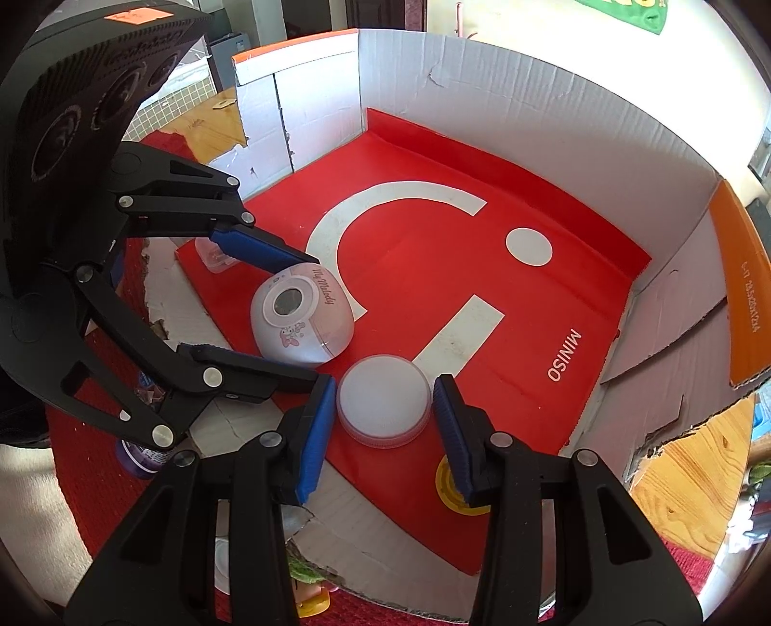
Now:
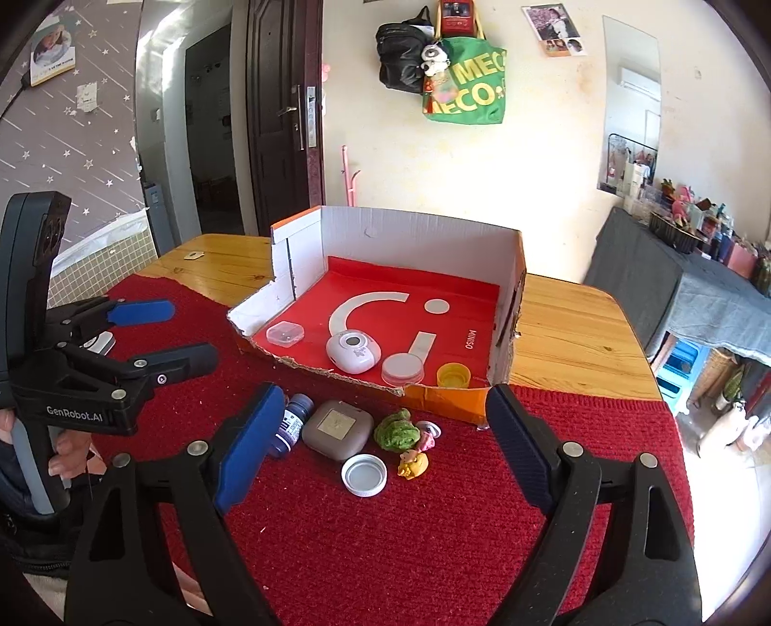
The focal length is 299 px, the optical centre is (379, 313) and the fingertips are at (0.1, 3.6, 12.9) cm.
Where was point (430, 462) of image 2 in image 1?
[333, 603]
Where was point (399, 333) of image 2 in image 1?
[432, 288]
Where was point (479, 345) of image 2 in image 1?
[573, 377]
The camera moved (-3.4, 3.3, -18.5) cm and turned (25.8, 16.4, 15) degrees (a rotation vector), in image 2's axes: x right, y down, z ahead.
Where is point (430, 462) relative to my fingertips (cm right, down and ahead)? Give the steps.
In image 1: (333, 603)
Lens distortion: too large to triangulate
Estimated depth ~ 20.8 cm
Right of the camera ~ 3.9 cm
Down from the camera ~ 11.5 cm
From the fingertips = (right, down, depth) - fingertips = (3.9, 11.5, 20.8) - (0.1, 3.6, 12.9) = (3.8, 7.9, 7.9) cm
Between the fingers? no
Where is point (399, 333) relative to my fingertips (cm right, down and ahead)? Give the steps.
In image 1: (432, 288)
Lens distortion: small
Without the rotation = (432, 288) rotated by (-25.8, -16.4, -15) degrees = (356, 425)
Parallax in y = 425 - 333 = 92 px
Pixels from centre = 425 - 313 = 112 px
Depth = (focal length * move down - pixels from centre * move ahead) / parallax = (299 * 3.3 - 112 * (-18.5)) / 92 = (986.7 - (-2072)) / 92 = 3058.7 / 92 = 33.2 cm
Right of the camera = (x - centre x) * depth / focal length = (399 - 379) * 33.2 / 299 = 2.2 cm
Down from the camera = (y - centre y) * depth / focal length = (333 - 313) * 33.2 / 299 = 2.2 cm
From the fingertips = (right, down, depth) - fingertips = (2.2, 2.2, 33.2) - (0.1, 3.6, 12.9) = (2.1, -1.4, 20.3) cm
Between the fingers? no
